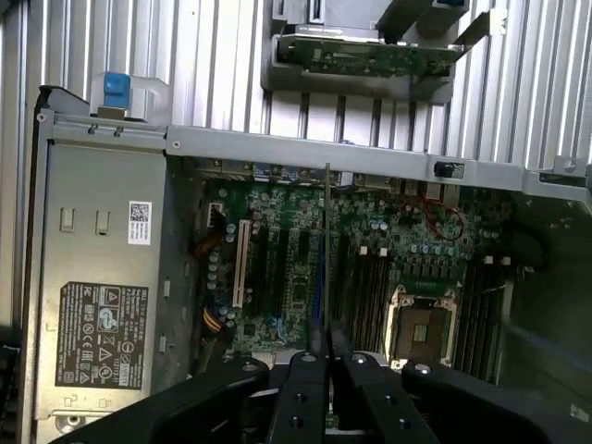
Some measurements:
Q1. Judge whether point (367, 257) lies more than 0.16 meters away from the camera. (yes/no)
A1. Yes.

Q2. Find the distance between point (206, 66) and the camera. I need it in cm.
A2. I'd estimate 37.0 centimeters.

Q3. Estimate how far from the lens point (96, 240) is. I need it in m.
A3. Looks like 0.212 meters.

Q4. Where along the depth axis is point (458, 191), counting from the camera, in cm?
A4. Estimated at 35.2 centimeters.

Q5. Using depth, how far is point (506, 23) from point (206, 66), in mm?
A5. My estimate is 333 millimeters.

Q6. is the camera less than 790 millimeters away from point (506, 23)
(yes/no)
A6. Yes.

